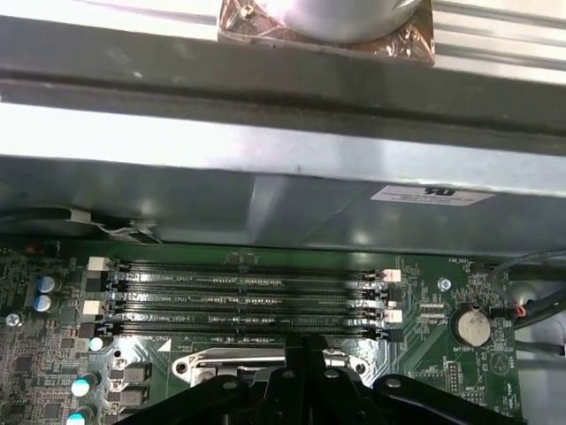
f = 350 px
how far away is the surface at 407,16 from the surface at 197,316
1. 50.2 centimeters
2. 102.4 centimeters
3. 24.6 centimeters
3
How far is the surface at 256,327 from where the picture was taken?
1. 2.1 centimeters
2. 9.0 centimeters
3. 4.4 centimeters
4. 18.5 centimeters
4
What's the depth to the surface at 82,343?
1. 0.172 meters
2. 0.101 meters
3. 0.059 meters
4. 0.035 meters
1
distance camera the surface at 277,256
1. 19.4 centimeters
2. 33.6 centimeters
1
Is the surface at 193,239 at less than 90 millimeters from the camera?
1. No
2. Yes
1
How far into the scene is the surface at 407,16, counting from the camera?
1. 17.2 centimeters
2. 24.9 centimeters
2
